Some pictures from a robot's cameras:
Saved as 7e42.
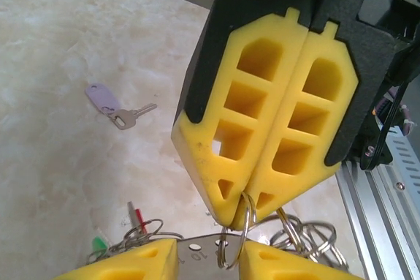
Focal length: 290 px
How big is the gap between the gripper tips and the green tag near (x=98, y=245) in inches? Approx. 6.3in.
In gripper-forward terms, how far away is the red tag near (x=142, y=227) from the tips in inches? Approx. 4.6in.
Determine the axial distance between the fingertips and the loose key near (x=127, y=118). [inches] Approx. 8.5in.
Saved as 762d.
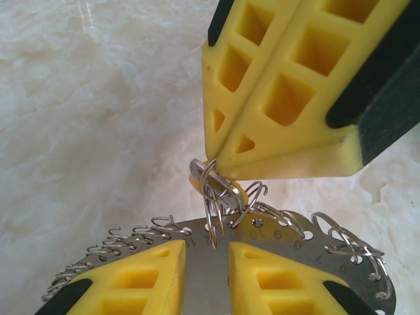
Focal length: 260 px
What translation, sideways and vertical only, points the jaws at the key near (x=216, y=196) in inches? Right: 0.1in, up: 0.7in.
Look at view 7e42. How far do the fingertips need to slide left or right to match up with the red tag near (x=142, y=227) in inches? Left: 2.2in.
